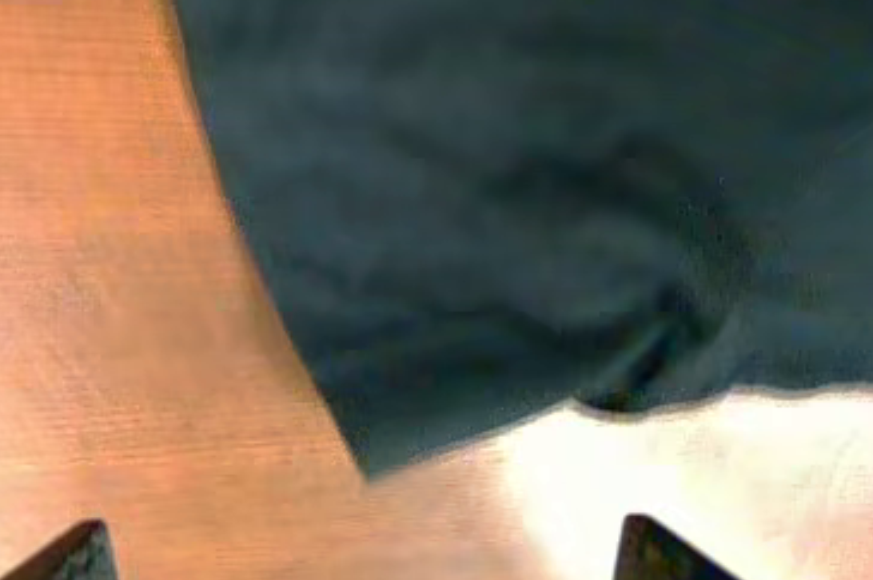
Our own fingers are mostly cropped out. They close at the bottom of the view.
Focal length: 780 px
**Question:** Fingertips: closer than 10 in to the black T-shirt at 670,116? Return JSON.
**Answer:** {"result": true}

